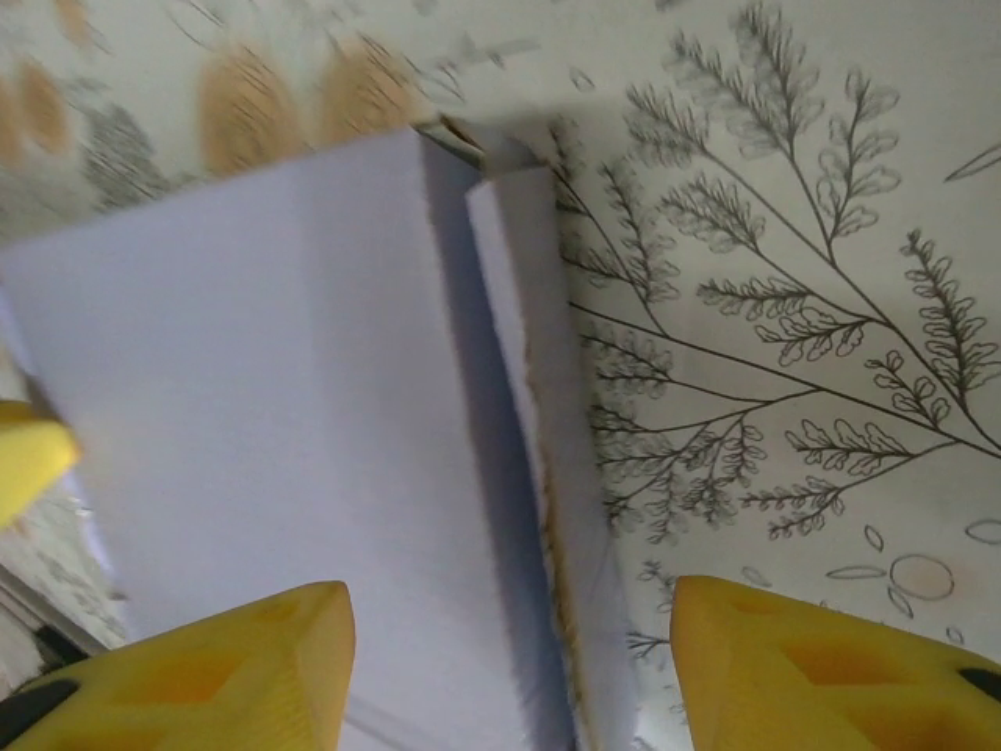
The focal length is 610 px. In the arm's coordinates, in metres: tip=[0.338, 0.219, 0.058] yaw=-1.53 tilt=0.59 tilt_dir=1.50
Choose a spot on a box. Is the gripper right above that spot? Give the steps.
Box: at (266, 348)
Where the gripper would land: (582, 529)
Error right in the image ≈ -0.072 m
Error up in the image ≈ 0.026 m
Image right, in the arm's axes = (cos(yaw), sin(yaw)) = (cos(-1.53), sin(-1.53)) = (0.041, -0.999)
Image up, in the arm's axes = (-sin(yaw), cos(yaw)) = (0.999, 0.041)
Move = error right · image right + error up · image up = -0.072 · (0.041, -0.999) + 0.026 · (0.999, 0.041) = (0.023, 0.073) m
Target = tip + move = (0.338, 0.219) + (0.023, 0.073) = (0.361, 0.292) m
Distance to move = √(0.023² + 0.073²) = 0.077 m
Lined up (within 0.02 m)? 0.077 ≥ 0.02, so no
